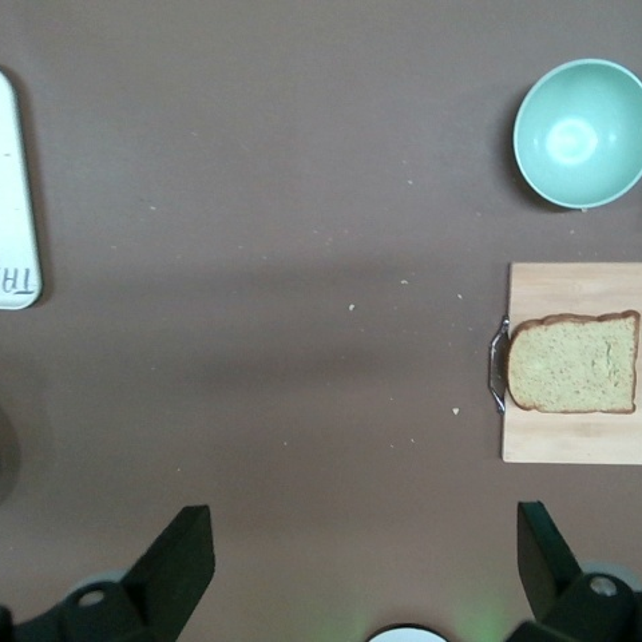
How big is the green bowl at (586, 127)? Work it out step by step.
Actual span ≈ 13.3 cm
Edge pixels: (536, 84), (634, 182)
Span in pixels = √((634 − 536)² + (182 − 84)²) = 139 px
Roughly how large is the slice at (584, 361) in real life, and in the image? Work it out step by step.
Actual span ≈ 14.5 cm
Edge pixels: (508, 361), (635, 361)
Span in pixels = 635 − 508 = 127 px
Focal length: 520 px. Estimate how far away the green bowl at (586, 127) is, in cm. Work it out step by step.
Depth = focal length × actual span ÷ span in pixels = 520 × 13.3 ÷ 139 = 49.8 cm
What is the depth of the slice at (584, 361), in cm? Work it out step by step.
Depth = focal length × actual span ÷ span in pixels = 520 × 14.5 ÷ 127 = 59.4 cm
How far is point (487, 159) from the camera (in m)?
0.545
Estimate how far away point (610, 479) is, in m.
0.622
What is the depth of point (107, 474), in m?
0.657
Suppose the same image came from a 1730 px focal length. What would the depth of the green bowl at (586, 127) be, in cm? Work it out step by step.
Depth = focal length × actual span ÷ span in pixels = 1730 × 13.3 ÷ 139 = 165.5 cm
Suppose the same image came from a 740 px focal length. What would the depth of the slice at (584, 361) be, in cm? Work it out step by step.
Depth = focal length × actual span ÷ span in pixels = 740 × 14.5 ÷ 127 = 84.5 cm
